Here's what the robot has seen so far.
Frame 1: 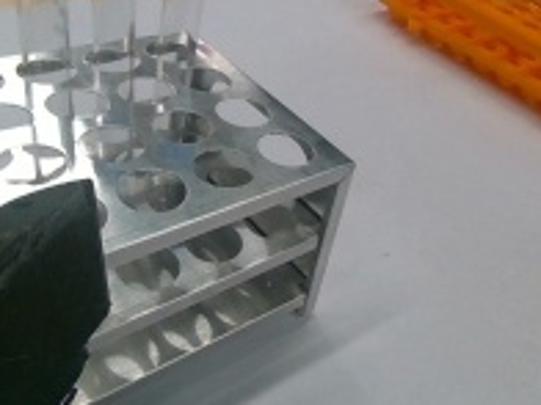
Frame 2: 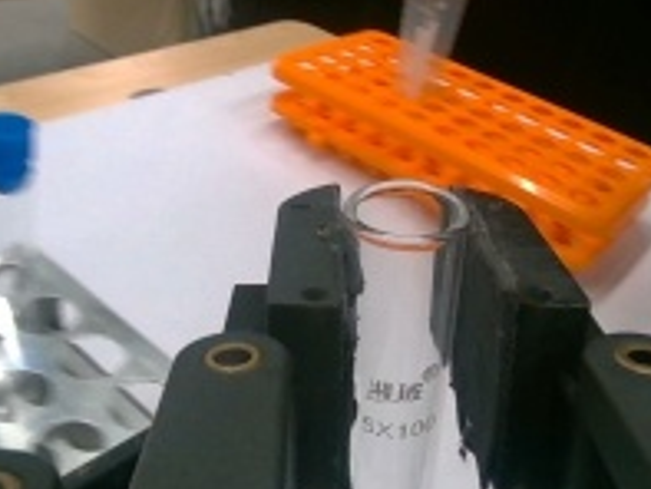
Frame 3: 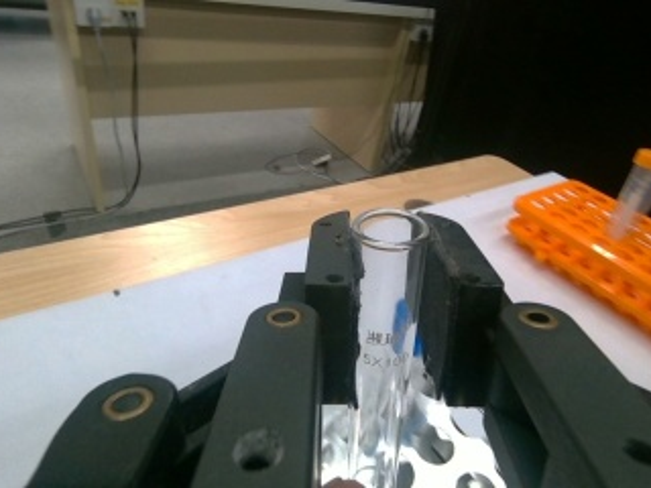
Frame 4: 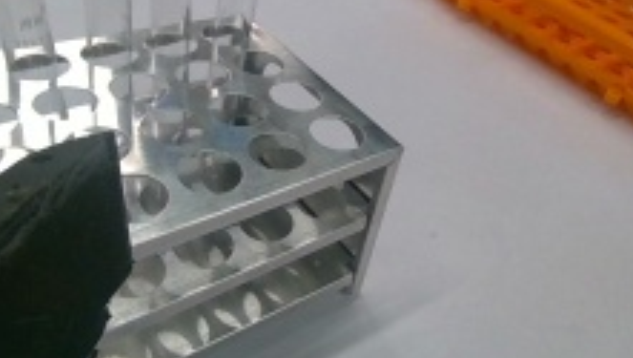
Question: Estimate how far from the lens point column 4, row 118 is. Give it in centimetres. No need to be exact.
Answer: 19

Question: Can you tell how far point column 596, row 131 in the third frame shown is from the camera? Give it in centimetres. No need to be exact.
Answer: 115

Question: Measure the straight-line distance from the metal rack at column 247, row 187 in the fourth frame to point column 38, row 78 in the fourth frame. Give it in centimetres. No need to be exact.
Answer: 8

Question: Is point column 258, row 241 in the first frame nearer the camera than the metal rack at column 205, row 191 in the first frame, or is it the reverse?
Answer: metal rack at column 205, row 191 in the first frame

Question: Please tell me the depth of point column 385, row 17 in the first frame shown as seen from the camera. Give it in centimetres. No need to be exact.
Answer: 48

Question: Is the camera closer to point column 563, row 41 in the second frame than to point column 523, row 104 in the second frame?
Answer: no

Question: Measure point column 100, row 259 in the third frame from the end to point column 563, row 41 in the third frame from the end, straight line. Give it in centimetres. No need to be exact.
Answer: 105

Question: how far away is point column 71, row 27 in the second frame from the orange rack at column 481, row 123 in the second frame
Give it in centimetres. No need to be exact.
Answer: 207

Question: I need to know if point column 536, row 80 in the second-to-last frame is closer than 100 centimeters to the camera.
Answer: no

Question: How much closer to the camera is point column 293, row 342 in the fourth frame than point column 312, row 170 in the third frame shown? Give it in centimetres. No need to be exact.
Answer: 180

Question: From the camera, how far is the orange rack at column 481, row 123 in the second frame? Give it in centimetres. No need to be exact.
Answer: 45

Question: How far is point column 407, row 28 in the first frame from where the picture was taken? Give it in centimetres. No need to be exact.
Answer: 47

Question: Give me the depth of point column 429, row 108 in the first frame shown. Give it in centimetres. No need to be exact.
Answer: 38

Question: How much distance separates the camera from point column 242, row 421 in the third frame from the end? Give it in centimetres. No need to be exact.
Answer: 6

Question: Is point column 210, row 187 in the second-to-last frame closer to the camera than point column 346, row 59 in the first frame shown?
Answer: no

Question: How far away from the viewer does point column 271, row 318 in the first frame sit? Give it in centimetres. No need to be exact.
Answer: 22

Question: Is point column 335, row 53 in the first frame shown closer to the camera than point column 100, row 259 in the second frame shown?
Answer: no

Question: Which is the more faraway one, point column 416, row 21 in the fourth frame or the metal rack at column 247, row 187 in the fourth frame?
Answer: point column 416, row 21 in the fourth frame

